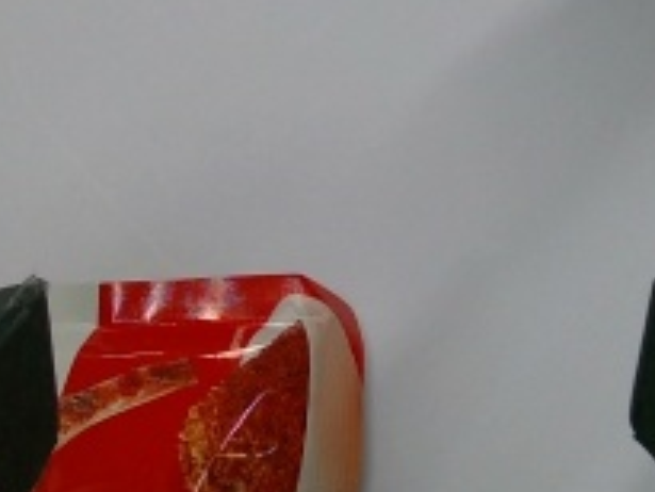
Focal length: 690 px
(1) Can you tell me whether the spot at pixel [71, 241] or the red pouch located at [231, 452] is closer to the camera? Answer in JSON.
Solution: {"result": "red pouch located at [231, 452]"}
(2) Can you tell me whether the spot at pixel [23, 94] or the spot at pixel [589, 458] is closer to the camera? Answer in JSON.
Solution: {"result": "spot at pixel [589, 458]"}
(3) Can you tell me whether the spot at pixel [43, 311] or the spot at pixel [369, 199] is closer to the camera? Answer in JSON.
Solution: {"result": "spot at pixel [43, 311]"}
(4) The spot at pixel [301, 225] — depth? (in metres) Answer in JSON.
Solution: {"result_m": 0.186}
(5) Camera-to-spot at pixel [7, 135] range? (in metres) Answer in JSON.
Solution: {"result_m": 0.213}
